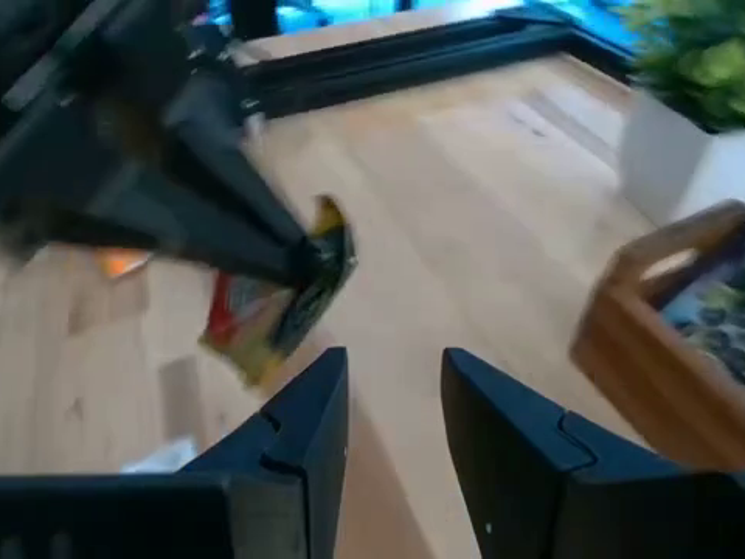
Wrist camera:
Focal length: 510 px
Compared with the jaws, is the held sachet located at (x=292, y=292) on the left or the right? left
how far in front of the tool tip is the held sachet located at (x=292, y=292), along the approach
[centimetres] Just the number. 2.6
